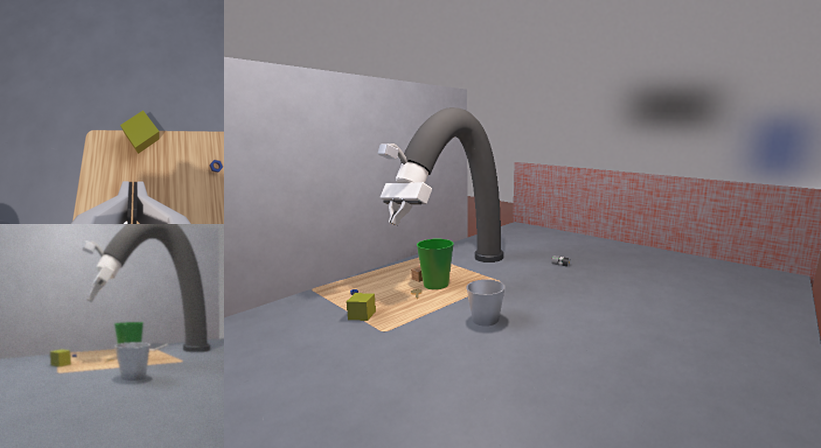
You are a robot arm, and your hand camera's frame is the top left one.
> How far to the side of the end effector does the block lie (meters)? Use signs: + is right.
0.009
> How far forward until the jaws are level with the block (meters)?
0.167
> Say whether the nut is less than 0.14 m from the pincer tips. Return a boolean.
False
